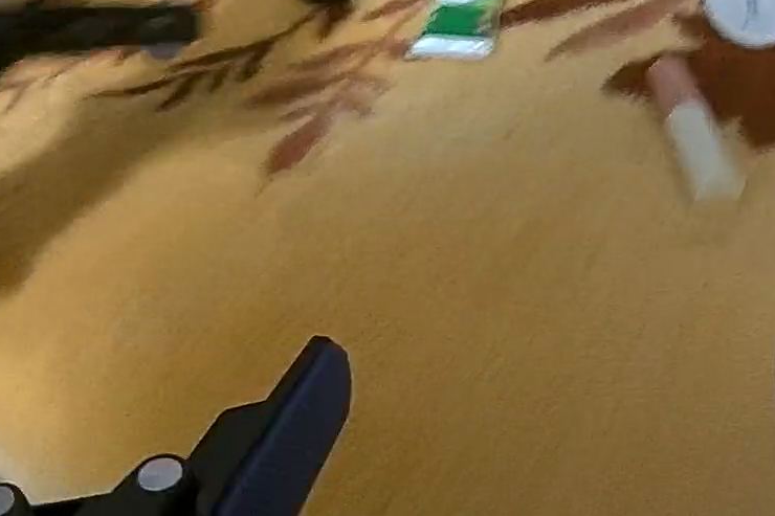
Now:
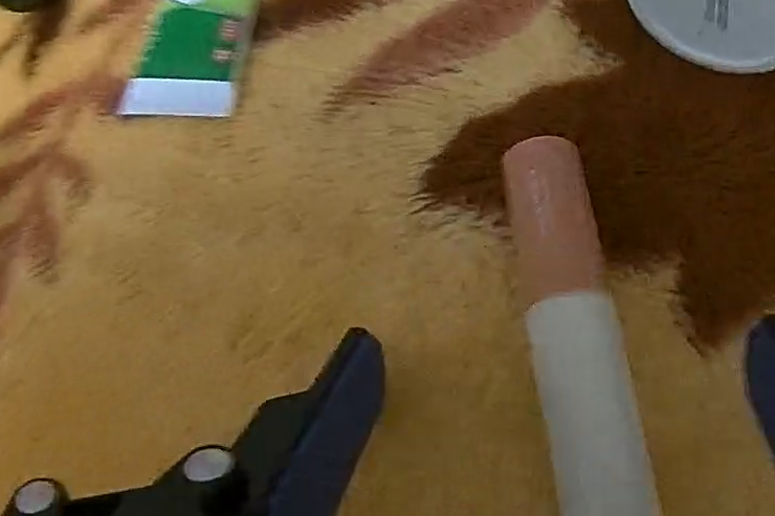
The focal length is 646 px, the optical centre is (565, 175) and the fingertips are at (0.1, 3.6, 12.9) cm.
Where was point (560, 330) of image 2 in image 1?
[685, 117]
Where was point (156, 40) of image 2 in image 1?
[435, 20]
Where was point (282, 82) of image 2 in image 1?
[519, 44]
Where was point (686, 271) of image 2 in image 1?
[744, 122]
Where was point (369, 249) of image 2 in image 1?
[575, 109]
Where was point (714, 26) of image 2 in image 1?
[752, 19]
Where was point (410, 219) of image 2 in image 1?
[597, 98]
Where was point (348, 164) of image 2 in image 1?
[561, 78]
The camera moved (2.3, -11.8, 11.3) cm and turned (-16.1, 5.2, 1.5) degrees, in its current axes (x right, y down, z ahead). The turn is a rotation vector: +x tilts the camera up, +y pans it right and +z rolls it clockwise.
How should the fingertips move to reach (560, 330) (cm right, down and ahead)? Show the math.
Match in image 1: (685, 117)
Lens distortion: small
Corrected for the turn = (685, 117) rotated by (16.1, -5.2, -1.5) degrees = (627, -77)
Parallax in y = -77 - 330 = -407 px
Pixels from centre = -77 - 175 = -252 px
Depth = (focal length × move down - pixels from centre × move ahead) / parallax = (646 × (-11.8) - (-252) × 11.3) / (-407) = (-7622.8 - (-2847.6)) / (-407) = -4775.2 / (-407) = 11.7 cm
Right of the camera = (x - centre x) × depth / focal length = (560 - 565) × 11.7 / 646 = -0.1 cm
Down from the camera = (y - centre y) × depth / focal length = (330 - 175) × 11.7 / 646 = 2.8 cm
Offset = (right, down, depth) - fingertips = (-0.1, 2.8, 11.7) - (0.1, 3.6, 12.9) = (-0.2, -0.8, -1.2) cm
Would closing now pinch that exact spot? maybe
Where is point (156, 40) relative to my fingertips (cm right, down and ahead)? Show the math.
Match in image 1: (435, 20)
Lens distortion: significant, but it mostly cancels in the depth
Corrected for the turn = (435, 20) rotated by (16.1, -5.2, -1.5) degrees = (345, -194)
Parallax in y = -194 - 40 = -234 px
Pixels from centre = -194 - 175 = -369 px
Depth = (focal length × move down - pixels from centre × move ahead) / parallax = (646 × (-11.8) - (-369) × 11.3) / (-234) = (-7622.8 - (-4169.7)) / (-234) = -3453.1 / (-234) = 14.8 cm
Right of the camera ≈ -11.2 cm
Down from the camera ≈ -3.7 cm
Offset = (right, down, depth) - fingertips = (-11.2, -3.7, 14.8) - (0.1, 3.6, 12.9) = (-11.3, -7.3, 1.9) cm
Would closing now pinch that exact spot? no
